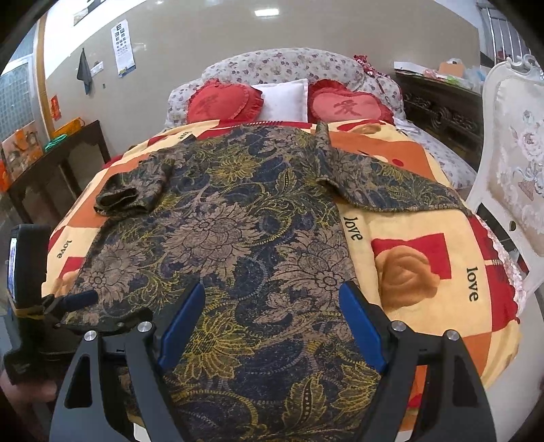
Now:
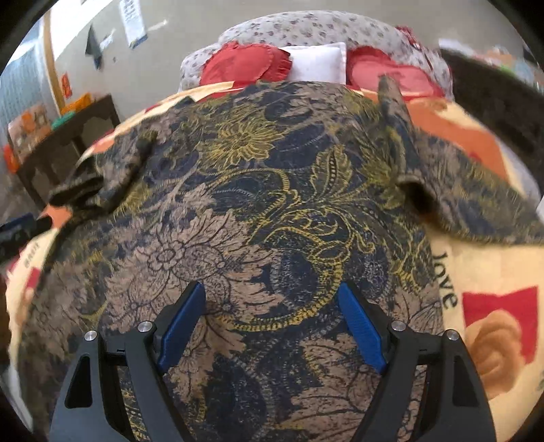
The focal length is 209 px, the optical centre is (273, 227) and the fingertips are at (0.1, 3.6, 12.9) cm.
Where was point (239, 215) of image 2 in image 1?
[241, 204]
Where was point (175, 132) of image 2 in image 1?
[189, 161]
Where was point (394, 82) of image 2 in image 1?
[325, 124]
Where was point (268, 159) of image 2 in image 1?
[252, 177]
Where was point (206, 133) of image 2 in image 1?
[212, 162]
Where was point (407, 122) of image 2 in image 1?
[327, 150]
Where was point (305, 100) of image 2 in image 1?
[272, 141]
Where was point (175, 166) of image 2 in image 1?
[194, 182]
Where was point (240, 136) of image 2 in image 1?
[235, 165]
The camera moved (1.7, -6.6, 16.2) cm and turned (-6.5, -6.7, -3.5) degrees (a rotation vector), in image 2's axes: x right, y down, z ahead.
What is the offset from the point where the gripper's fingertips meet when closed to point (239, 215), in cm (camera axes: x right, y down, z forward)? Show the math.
Match in image 1: (241, 204)
Lens distortion: small
Without the rotation = (241, 204) rotated by (6.5, 6.7, 3.5) degrees = (268, 179)
Disparity in y = 179 - 215 = -36 px
Pixels from centre = 179 - 227 = -48 px
Depth = (focal length * move down - pixels from centre * move ahead) / disparity = (209 * (-6.6) - (-48) * 16.2) / (-36) = (-1379.4 - (-777.6)) / (-36) = -601.8 / (-36) = 16.7 cm
Right of the camera = (x - centre x) * depth / focal length = (239 - 273) * 16.7 / 209 = -2.7 cm
Down from the camera = (y - centre y) * depth / focal length = (215 - 227) * 16.7 / 209 = -1.0 cm
Offset = (right, down, depth) - fingertips = (-2.7, -1.0, 16.7) - (0.1, 3.6, 12.9) = (-2.8, -4.6, 3.8) cm
Would closing now pinch that exact spot? no
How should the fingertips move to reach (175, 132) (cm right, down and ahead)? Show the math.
Match in image 1: (189, 161)
Lens distortion: too large to triangulate
Depth by eye ~ 26.3 cm
Right of the camera ~ -14.4 cm
Down from the camera ~ -14.2 cm
Offset = (right, down, depth) - fingertips = (-14.4, -14.2, 26.3) - (0.1, 3.6, 12.9) = (-14.5, -17.8, 13.4) cm
Would closing now pinch that exact spot? no
